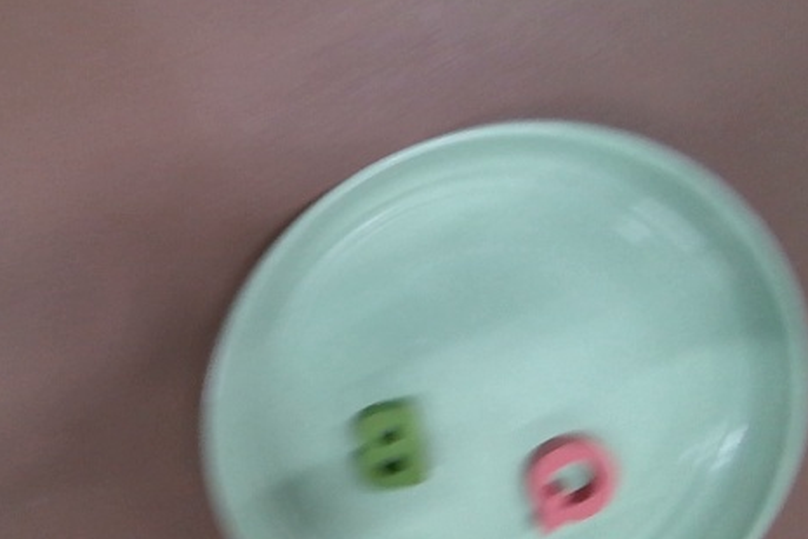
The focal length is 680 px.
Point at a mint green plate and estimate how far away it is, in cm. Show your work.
Position in the image: (537, 279)
Edge pixels: (207, 473), (807, 323)
Apparent size = √((807 − 207)² + (473 − 323)²) = 618 px
Real size ≈ 19.9 cm
Depth = focal length × real size ÷ apparent size = 680 × 19.9 ÷ 618 = 21.9 cm
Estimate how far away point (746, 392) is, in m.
0.232
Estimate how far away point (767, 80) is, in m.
0.218
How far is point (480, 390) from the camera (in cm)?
24.3
